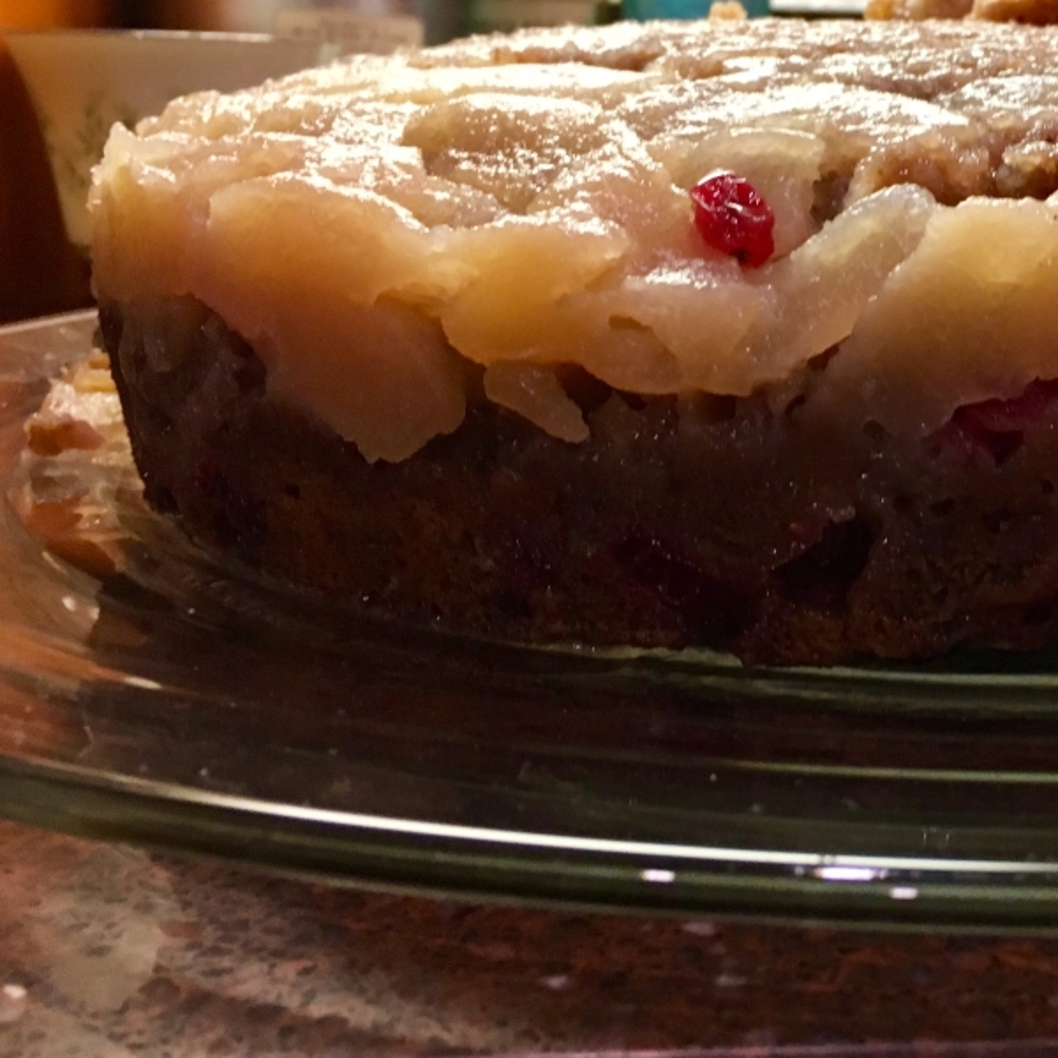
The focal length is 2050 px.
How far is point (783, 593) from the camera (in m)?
0.247
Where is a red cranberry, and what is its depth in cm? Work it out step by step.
Pixel: (734, 219)
Edge pixels: (706, 177), (766, 261)
Span in pixels = sqrt((766 - 706)^2 + (261 - 177)^2) = 103 px
Actual span ≈ 1.2 cm
Depth = focal length * actual span / span in pixels = 2050 * 1.2 / 103 = 23.9 cm
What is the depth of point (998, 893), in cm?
19.5
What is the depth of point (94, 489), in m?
0.298
